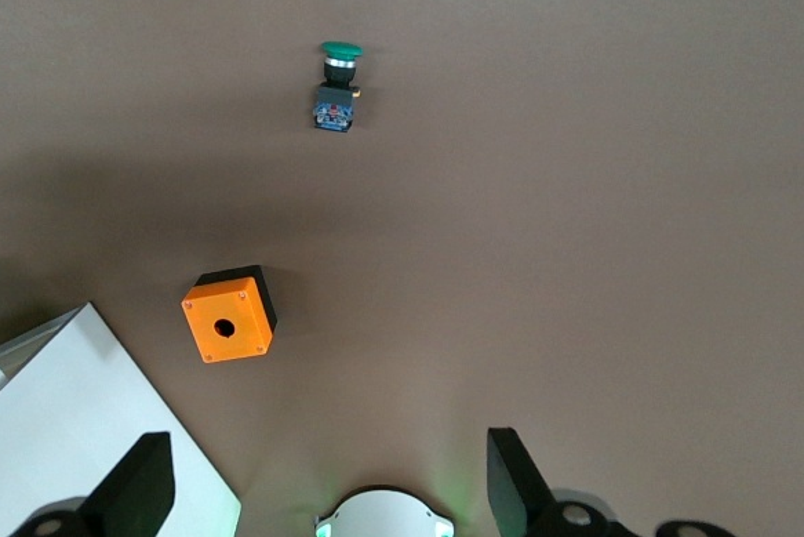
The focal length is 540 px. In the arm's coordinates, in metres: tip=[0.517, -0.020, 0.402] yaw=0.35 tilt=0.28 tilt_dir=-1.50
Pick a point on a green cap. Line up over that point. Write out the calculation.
Green cap: at (337, 49)
Where the gripper would land: (380, 152)
Error right in the picture ≈ -0.038 m
Error up in the picture ≈ 0.100 m
Picture right, in the arm's axes = (cos(yaw), sin(yaw)) = (cos(0.35), sin(0.35)) = (0.939, 0.343)
Picture up, in the arm's axes = (-sin(yaw), cos(yaw)) = (-0.343, 0.939)
Move = error right × picture right + error up × picture up = -0.038 × (0.939, 0.343) + 0.100 × (-0.343, 0.939) = (-0.070, 0.081) m
Goal = tip + move = (0.517, -0.020) + (-0.070, 0.081) = (0.447, 0.061) m
Distance to move = √((-0.070)² + 0.081²) = 0.107 m
Lined up to begin with (within 0.02 m)? 0.107 ≥ 0.02, so no
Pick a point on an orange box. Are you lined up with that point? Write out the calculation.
Orange box: at (229, 309)
Where the gripper would land: (380, 152)
Error right in the picture ≈ -0.154 m
Error up in the picture ≈ -0.149 m
Picture right, in the arm's axes = (cos(yaw), sin(yaw)) = (cos(0.35), sin(0.35)) = (0.939, 0.343)
Picture up, in the arm's axes = (-sin(yaw), cos(yaw)) = (-0.343, 0.939)
Move = error right × picture right + error up × picture up = -0.154 × (0.939, 0.343) + (-0.149) × (-0.343, 0.939) = (-0.093, -0.193) m
Goal = tip + move = (0.517, -0.020) + (-0.093, -0.193) = (0.424, -0.213) m
Distance to move = √((-0.093)² + (-0.193)²) = 0.214 m
Lined up (within 0.02 m)? 0.214 ≥ 0.02, so no
